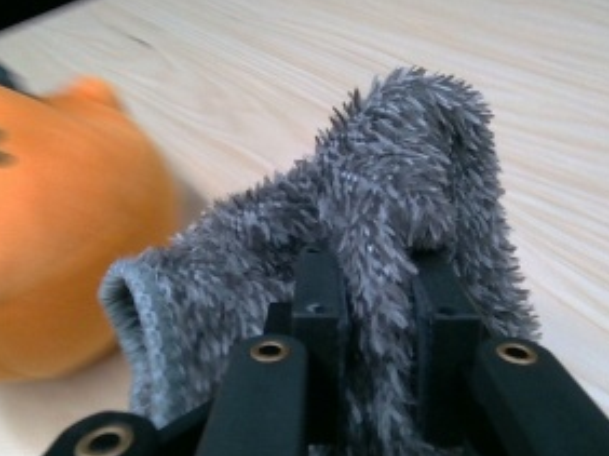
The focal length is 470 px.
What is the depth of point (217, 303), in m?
0.091
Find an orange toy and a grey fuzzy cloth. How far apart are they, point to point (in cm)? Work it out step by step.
Orange toy: pixel (37, 195), depth ≈ 14.9 cm
Grey fuzzy cloth: pixel (394, 193), depth ≈ 8.8 cm
Difference across the image ≈ 10.4 cm
Depth difference = 14.9 - 8.8 = 6.1 cm
Total distance = √(difference across the image² + depth difference²) = √(10.4² + 6.1²) = 12.1 cm
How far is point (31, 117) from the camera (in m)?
0.164
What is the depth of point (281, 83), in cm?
34.6
